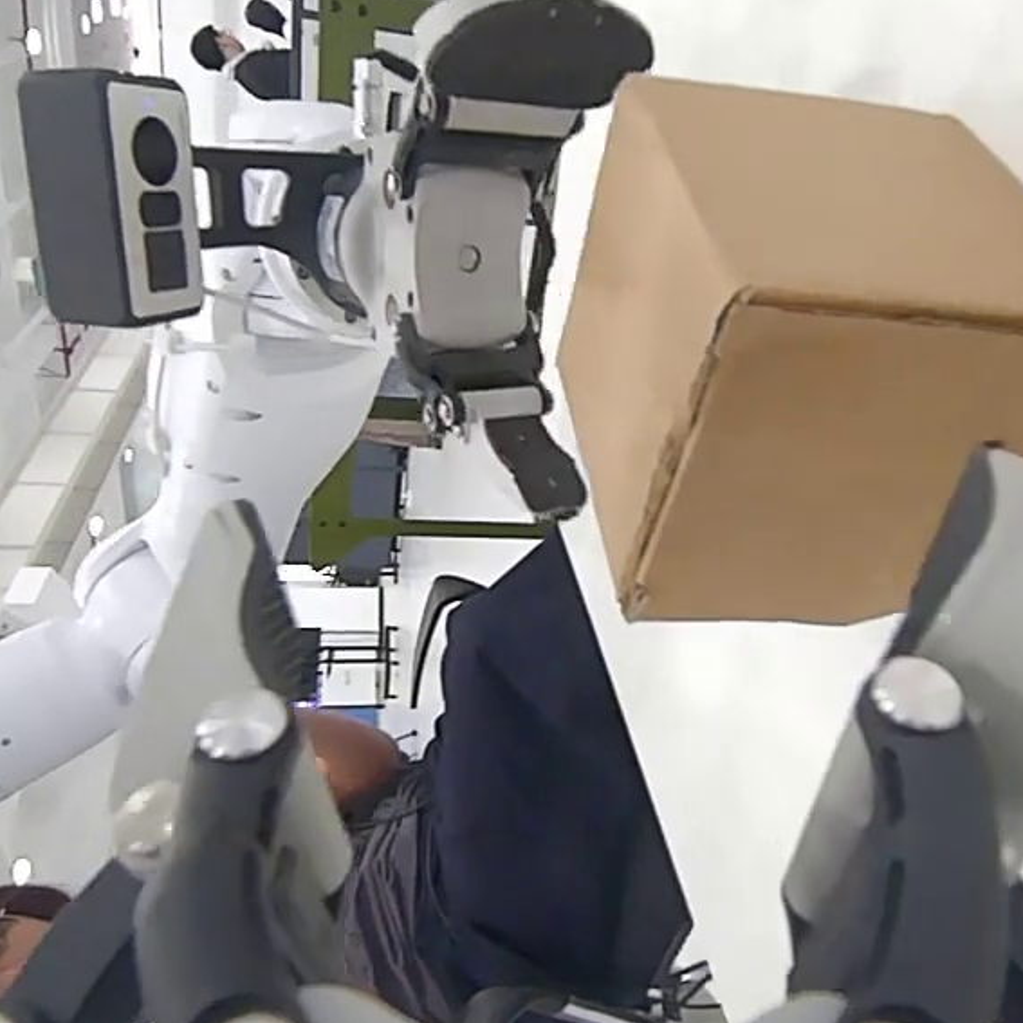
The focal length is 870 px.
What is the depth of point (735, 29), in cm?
30.9
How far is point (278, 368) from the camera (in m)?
0.422
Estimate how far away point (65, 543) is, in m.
5.811
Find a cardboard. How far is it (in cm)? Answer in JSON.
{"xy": [821, 298], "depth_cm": 12.9}
